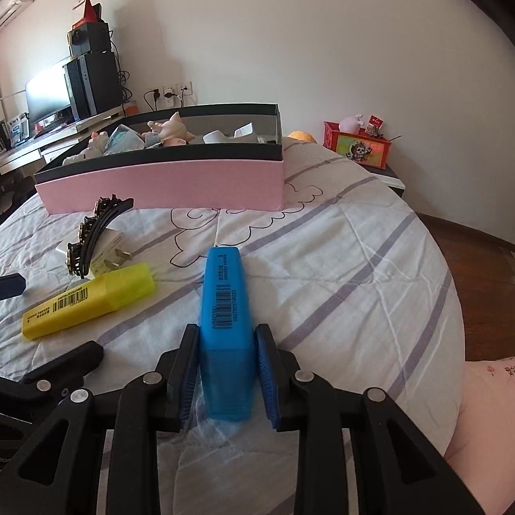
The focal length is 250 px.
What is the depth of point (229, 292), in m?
0.126
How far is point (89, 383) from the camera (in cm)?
10.6
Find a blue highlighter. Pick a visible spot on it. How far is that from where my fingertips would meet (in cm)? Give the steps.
Where the fingertips would meet: at (227, 338), depth ≈ 12.9 cm
Blue highlighter: at (226, 347), depth ≈ 10.1 cm
Forward = object depth - fingertip depth = 10.1 - 12.9 = -2.8 cm
Right of the fingertips ≈ -0.1 cm
Down from the fingertips ≈ -0.4 cm
Total distance = sqrt(forward^2 + right^2 + down^2) = sqrt((-2.8)^2 + (-0.1)^2 + (-0.4)^2) = 2.8 cm
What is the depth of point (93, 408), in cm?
6.1
